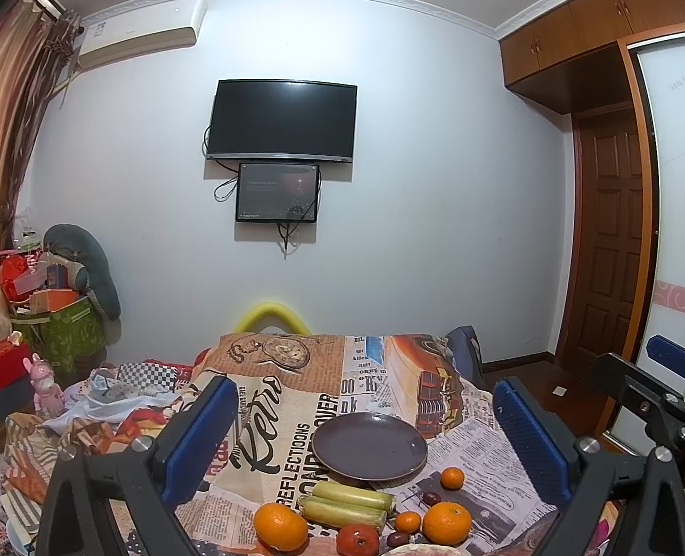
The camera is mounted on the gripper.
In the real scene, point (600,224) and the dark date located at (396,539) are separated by 228 centimetres, point to point.
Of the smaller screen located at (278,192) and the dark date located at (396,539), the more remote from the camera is the smaller screen.
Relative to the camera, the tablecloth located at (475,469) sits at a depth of 40 centimetres.
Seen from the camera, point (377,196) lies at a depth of 159 centimetres.
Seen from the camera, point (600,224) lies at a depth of 156 centimetres.
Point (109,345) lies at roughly 139 centimetres from the camera.
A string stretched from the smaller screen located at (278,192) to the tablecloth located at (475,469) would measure 135 centimetres.
